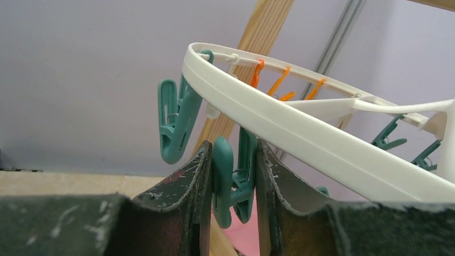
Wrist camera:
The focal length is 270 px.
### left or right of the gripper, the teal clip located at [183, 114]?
Left

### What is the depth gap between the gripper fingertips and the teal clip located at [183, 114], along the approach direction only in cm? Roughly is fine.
2 centimetres

